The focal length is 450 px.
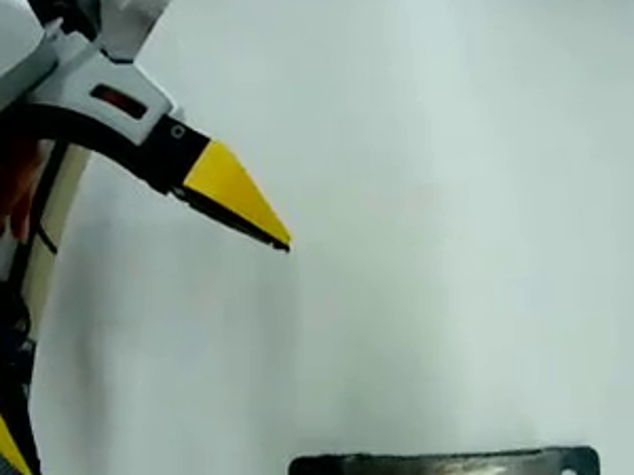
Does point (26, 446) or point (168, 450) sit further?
point (168, 450)

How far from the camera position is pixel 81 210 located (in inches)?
11.74

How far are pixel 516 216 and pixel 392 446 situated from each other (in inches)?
5.27

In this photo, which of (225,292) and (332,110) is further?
(332,110)

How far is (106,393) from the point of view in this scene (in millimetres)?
222

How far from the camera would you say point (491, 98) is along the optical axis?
0.265m

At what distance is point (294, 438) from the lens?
188 mm

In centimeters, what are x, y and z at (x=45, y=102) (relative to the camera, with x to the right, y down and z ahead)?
(-10.6, -5.9, 14.7)

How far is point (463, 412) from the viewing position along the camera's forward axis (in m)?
0.177

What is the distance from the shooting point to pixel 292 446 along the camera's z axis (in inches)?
7.34

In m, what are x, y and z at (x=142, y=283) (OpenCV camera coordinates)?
(-0.103, 0.023, 0.250)

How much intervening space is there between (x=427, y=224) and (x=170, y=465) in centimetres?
18.0

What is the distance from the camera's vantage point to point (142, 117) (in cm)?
15.8

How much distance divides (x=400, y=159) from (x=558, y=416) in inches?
6.37

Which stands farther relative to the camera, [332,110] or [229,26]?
[229,26]

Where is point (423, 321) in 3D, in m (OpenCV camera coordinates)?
(0.050, 0.039, 0.202)

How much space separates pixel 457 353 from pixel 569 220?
0.098 metres

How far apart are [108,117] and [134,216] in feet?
0.445

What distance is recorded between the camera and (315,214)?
245 mm

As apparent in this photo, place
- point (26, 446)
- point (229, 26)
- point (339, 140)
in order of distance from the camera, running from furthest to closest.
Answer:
point (229, 26)
point (339, 140)
point (26, 446)

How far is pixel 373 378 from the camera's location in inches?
7.63

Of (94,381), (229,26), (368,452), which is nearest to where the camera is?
(368,452)

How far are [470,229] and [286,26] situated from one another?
243 mm
